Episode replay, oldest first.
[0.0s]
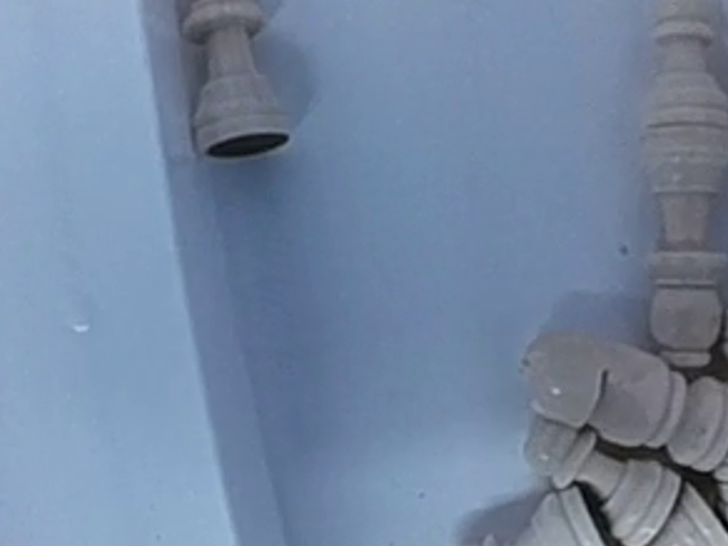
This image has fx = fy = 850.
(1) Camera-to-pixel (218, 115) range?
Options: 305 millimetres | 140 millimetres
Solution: 140 millimetres
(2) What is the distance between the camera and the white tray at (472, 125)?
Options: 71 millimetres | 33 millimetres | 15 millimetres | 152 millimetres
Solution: 152 millimetres
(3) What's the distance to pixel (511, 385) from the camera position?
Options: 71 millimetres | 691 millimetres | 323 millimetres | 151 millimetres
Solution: 151 millimetres
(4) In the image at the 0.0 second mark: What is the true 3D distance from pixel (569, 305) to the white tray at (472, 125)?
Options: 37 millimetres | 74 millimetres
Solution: 37 millimetres
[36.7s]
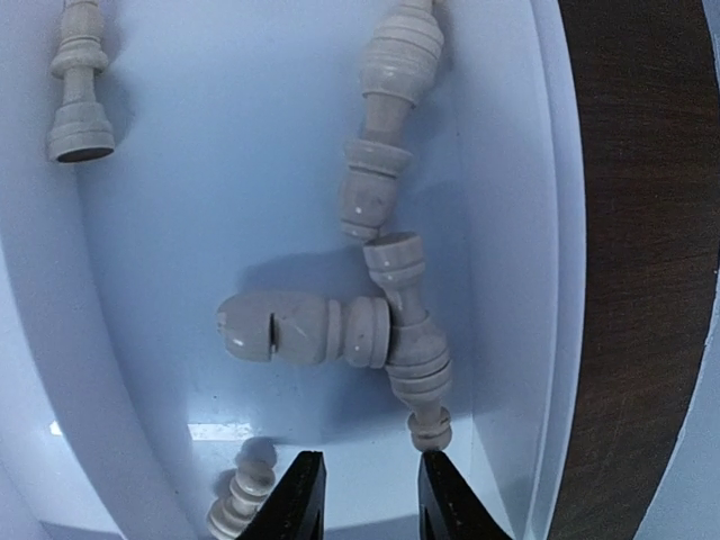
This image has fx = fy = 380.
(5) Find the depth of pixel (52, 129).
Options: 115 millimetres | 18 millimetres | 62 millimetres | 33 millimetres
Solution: 62 millimetres
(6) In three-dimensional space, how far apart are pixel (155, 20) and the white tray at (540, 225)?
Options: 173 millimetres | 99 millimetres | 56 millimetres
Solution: 99 millimetres
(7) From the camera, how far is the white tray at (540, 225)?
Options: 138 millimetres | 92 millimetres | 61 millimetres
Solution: 61 millimetres
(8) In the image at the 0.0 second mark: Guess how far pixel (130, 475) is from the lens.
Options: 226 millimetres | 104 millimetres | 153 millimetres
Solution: 153 millimetres
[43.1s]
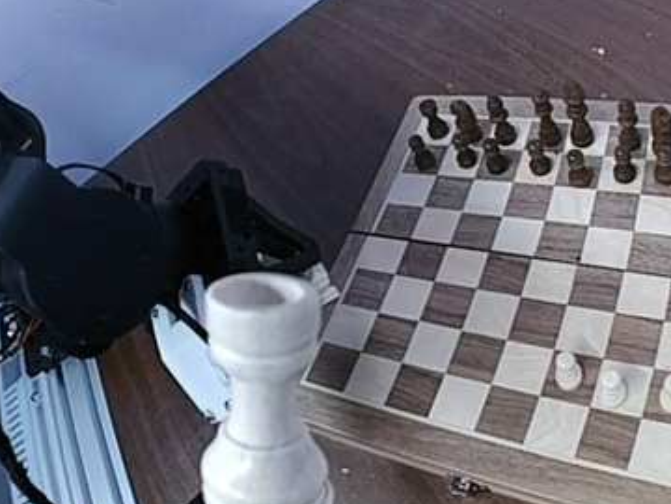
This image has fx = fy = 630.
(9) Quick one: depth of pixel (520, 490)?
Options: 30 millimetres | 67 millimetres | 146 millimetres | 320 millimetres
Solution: 320 millimetres
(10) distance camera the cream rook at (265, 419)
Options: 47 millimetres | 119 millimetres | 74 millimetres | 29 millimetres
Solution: 74 millimetres
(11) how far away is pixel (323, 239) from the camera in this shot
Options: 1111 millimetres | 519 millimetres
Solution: 519 millimetres
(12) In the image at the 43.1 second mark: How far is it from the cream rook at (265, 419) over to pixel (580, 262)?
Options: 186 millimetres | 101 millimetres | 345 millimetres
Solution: 345 millimetres
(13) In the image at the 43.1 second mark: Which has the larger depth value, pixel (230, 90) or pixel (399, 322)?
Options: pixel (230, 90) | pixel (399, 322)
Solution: pixel (230, 90)
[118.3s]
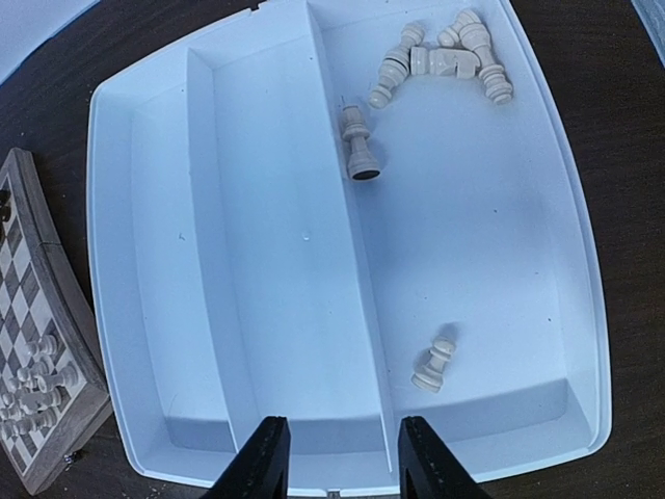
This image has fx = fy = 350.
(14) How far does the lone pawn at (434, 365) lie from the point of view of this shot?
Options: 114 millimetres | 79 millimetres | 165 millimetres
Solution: 165 millimetres
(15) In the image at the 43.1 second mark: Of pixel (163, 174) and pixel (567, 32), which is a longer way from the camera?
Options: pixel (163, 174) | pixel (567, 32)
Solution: pixel (163, 174)
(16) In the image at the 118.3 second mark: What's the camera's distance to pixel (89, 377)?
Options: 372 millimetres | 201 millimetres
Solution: 201 millimetres
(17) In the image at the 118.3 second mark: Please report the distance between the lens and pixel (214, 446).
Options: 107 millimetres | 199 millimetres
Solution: 199 millimetres
